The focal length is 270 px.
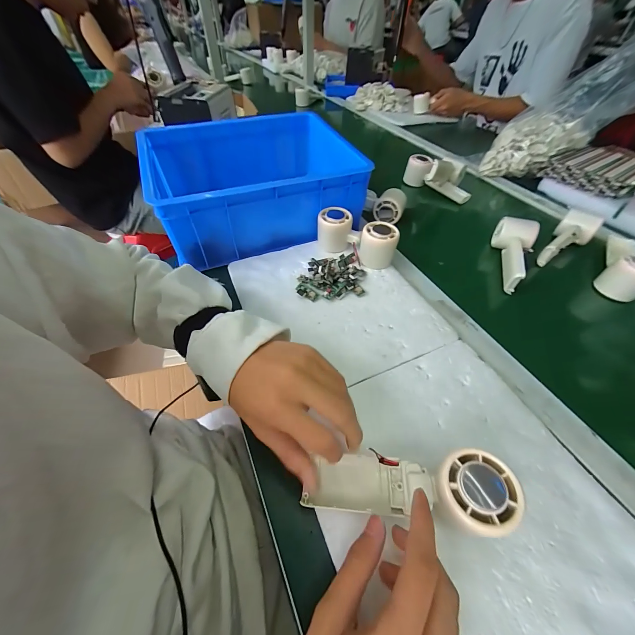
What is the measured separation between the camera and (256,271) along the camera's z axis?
1.413 ft

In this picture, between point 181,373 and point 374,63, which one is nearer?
point 181,373

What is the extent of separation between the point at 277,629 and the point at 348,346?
30.6 cm

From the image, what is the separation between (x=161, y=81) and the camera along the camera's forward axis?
86.7 centimetres

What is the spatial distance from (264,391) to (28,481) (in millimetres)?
159

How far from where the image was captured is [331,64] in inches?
50.14

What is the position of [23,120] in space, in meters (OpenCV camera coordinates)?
(-0.683, -0.457, 0.625)

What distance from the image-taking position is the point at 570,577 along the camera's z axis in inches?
8.23

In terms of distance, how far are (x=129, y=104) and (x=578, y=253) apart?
4.119ft

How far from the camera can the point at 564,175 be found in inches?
23.73

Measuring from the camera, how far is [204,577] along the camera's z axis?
0.876 ft

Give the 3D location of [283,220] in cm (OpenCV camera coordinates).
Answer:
(-5.6, -16.0, 44.7)

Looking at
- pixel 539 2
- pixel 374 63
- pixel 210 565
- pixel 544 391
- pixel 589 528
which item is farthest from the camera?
pixel 374 63

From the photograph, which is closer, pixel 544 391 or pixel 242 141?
pixel 544 391

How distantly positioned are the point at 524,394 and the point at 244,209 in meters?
0.439

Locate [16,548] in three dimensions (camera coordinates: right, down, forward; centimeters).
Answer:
(-18.0, 13.8, 16.1)

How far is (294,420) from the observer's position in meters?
0.194

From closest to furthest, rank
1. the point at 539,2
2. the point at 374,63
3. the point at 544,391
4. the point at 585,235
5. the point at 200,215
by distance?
the point at 544,391 → the point at 200,215 → the point at 585,235 → the point at 539,2 → the point at 374,63

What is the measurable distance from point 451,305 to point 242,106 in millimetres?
967

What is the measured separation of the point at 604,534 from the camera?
227 millimetres

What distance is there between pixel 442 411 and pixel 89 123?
131.4 centimetres

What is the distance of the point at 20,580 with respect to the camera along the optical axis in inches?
6.34

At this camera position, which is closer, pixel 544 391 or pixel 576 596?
pixel 576 596
